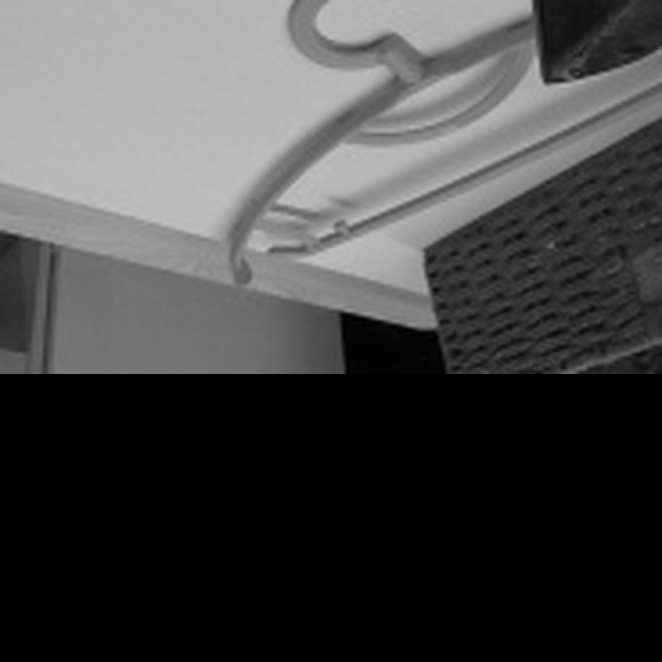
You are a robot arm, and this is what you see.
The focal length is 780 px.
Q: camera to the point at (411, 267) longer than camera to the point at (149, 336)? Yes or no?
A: no
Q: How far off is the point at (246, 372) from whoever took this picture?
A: 67.6 inches
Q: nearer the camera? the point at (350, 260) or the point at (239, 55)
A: the point at (239, 55)
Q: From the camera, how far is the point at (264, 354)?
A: 69.4 inches
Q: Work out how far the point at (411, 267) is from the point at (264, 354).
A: 46.8 inches
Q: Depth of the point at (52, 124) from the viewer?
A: 16.1 inches
